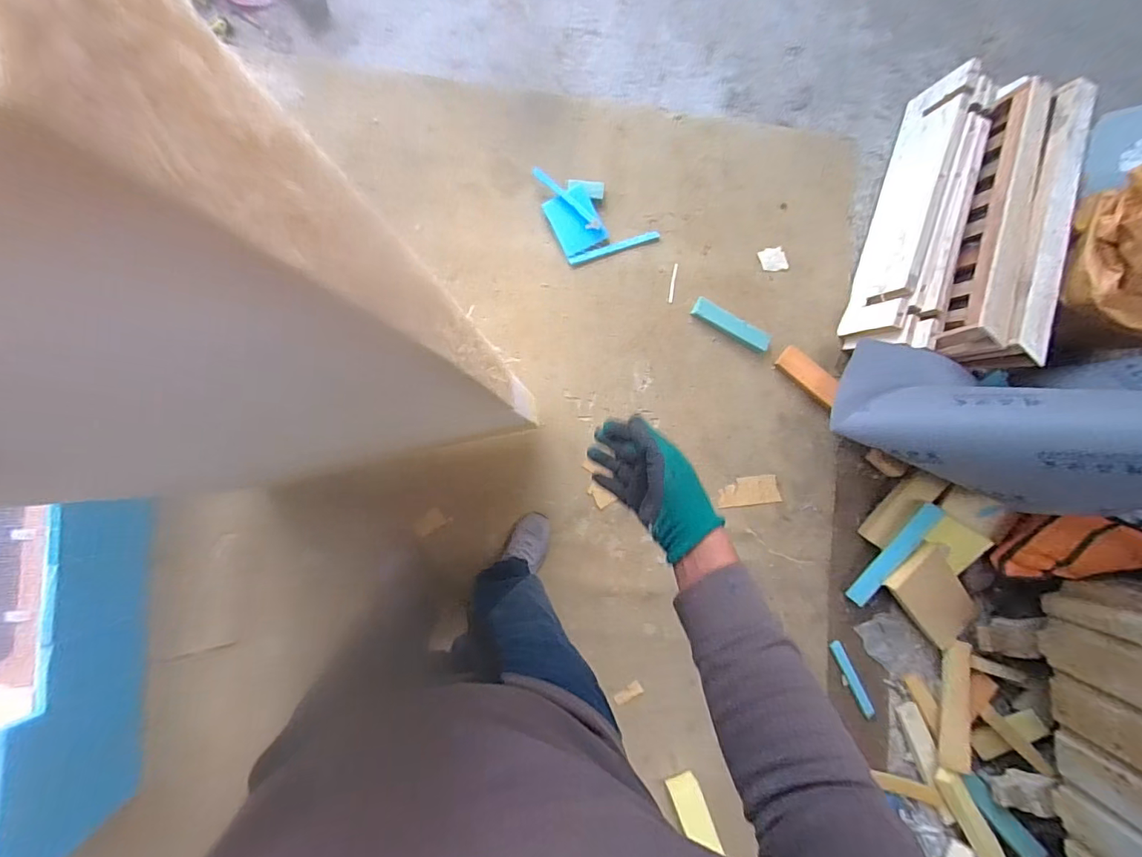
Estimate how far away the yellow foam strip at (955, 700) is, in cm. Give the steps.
Edge pixels: (960, 641), (953, 772)
Actual size ~ 36.2 cm
Size in the image = sqrt((960 - 953)**2 + (772 - 641)**2) = 131 px
Focal length ~ 500 px
Depth = focal length * actual size / size in the image = 500 * 36.2 / 131 = 138.2 cm
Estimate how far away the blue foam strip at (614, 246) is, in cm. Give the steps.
Edge pixels: (568, 263), (660, 234)
Actual size ~ 27.3 cm
Size in the image = sqrt((660 - 568)**2 + (263 - 234)**2) = 96 px
Depth = focal length * actual size / size in the image = 500 * 27.3 / 96 = 142.2 cm
